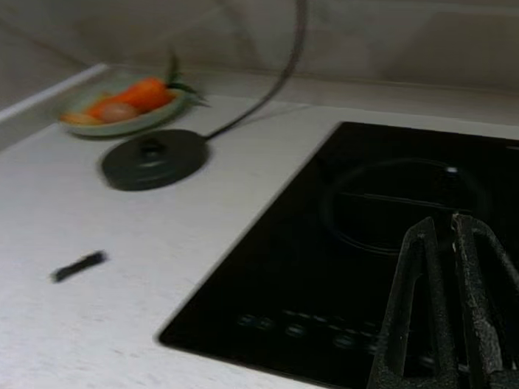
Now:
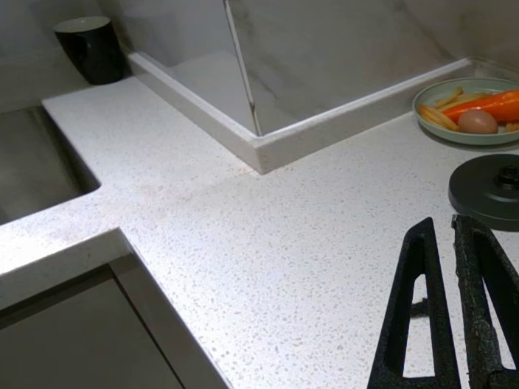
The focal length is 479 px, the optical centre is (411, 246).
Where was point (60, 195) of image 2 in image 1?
out of view
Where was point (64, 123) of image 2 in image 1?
out of view
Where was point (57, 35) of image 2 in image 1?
out of view
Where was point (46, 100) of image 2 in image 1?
out of view
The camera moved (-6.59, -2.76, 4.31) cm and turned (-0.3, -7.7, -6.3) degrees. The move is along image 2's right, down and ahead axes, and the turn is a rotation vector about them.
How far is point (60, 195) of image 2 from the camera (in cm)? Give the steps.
Same point in image 1: out of view, so can't triangulate
Depth ≈ 88.5 cm
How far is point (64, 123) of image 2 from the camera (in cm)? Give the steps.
Same point in image 1: out of view, so can't triangulate
Depth ≈ 74.0 cm
